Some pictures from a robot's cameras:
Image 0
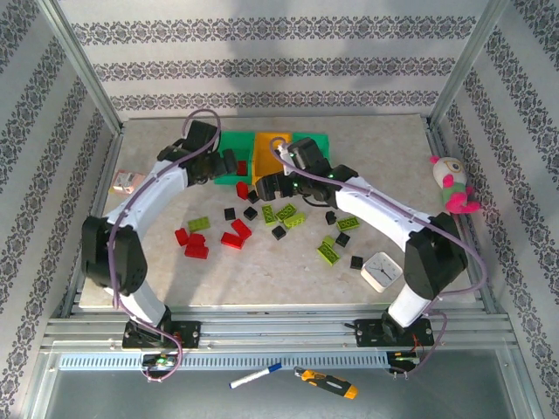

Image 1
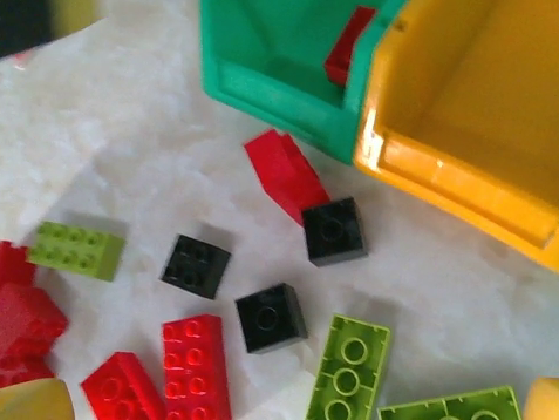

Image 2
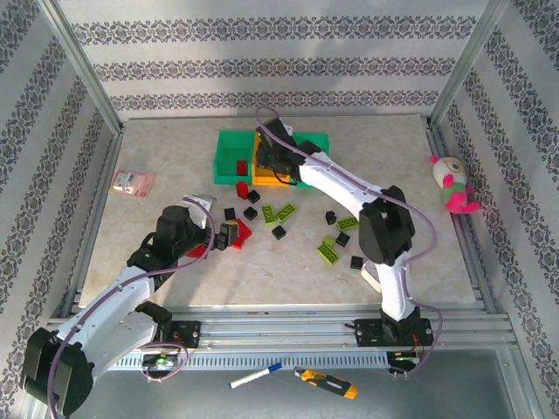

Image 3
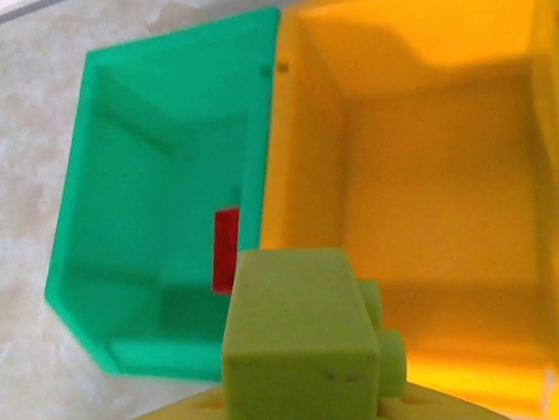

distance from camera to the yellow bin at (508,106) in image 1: 26.4 cm
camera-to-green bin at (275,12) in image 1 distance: 31.7 cm
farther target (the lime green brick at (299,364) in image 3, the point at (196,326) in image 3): the point at (196,326) in image 3
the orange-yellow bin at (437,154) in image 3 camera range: 24.7 cm
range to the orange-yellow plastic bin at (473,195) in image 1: 22.0 cm
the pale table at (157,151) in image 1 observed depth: 35.0 cm
